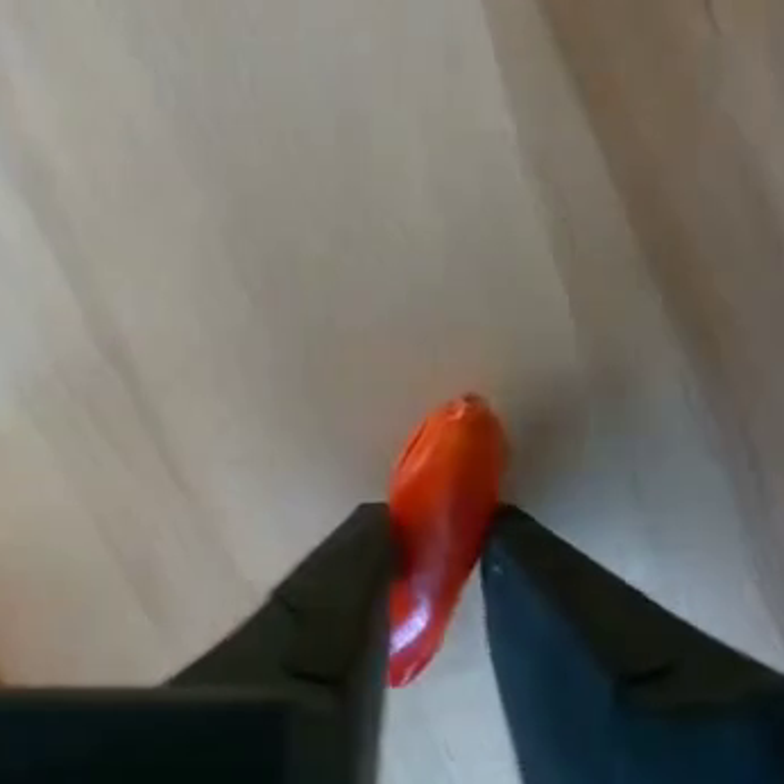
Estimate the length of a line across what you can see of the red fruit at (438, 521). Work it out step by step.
True size ≈ 4.3 cm
Opposite edges: (408, 681), (462, 396)
Size in the image = √((462 - 408)² + (681 - 396)²) = 290 px
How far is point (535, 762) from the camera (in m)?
0.079
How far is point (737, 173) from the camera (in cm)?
8.5
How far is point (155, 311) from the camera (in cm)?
10.9
